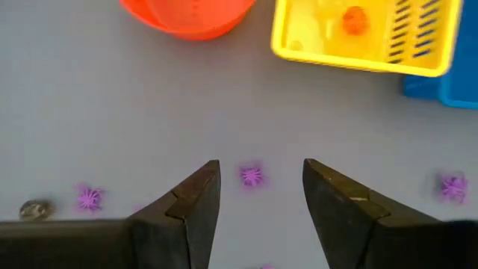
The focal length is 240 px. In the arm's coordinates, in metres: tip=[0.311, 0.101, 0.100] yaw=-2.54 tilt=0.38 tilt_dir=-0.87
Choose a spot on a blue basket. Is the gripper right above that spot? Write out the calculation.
Blue basket: at (432, 90)
Going straight down, the gripper lands at: (254, 158)
Gap right in the picture ≈ 0.120 m
Gap up in the picture ≈ 0.051 m
Picture right, in the arm's axes = (cos(yaw), sin(yaw)) = (cos(-2.54), sin(-2.54)) = (-0.824, -0.566)
Picture up, in the arm's axes = (-sin(yaw), cos(yaw)) = (0.566, -0.824)
Move = gap right · picture right + gap up · picture up = 0.120 · (-0.824, -0.566) + 0.051 · (0.566, -0.824) = (-0.070, -0.110) m
Target = tip + move = (0.311, 0.101) + (-0.070, -0.110) = (0.241, -0.009) m
Length of the move = √((-0.070)² + (-0.110)²) = 0.130 m
Lined up (within 0.02 m)? 0.130 ≥ 0.02, so no
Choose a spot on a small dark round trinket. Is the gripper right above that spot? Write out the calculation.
Small dark round trinket: at (37, 209)
Going straight down, the gripper lands at: (254, 158)
Gap right in the picture ≈ -0.187 m
Gap up in the picture ≈ -0.046 m
Picture right, in the arm's axes = (cos(yaw), sin(yaw)) = (cos(-2.54), sin(-2.54)) = (-0.824, -0.566)
Picture up, in the arm's axes = (-sin(yaw), cos(yaw)) = (0.566, -0.824)
Move = gap right · picture right + gap up · picture up = -0.187 · (-0.824, -0.566) + (-0.046) · (0.566, -0.824) = (0.128, 0.144) m
Target = tip + move = (0.311, 0.101) + (0.128, 0.144) = (0.439, 0.245) m
Length of the move = √(0.128² + 0.144²) = 0.193 m
Lined up (within 0.02 m)? 0.193 ≥ 0.02, so no
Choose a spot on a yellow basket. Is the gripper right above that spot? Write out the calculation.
Yellow basket: at (405, 44)
Going straight down, the gripper lands at: (254, 158)
Gap right in the picture ≈ 0.115 m
Gap up in the picture ≈ 0.090 m
Picture right, in the arm's axes = (cos(yaw), sin(yaw)) = (cos(-2.54), sin(-2.54)) = (-0.824, -0.566)
Picture up, in the arm's axes = (-sin(yaw), cos(yaw)) = (0.566, -0.824)
Move = gap right · picture right + gap up · picture up = 0.115 · (-0.824, -0.566) + 0.090 · (0.566, -0.824) = (-0.044, -0.139) m
Target = tip + move = (0.311, 0.101) + (-0.044, -0.139) = (0.267, -0.038) m
Length of the move = √((-0.044)² + (-0.139)²) = 0.146 m
Lined up (within 0.02 m)? 0.146 ≥ 0.02, so no
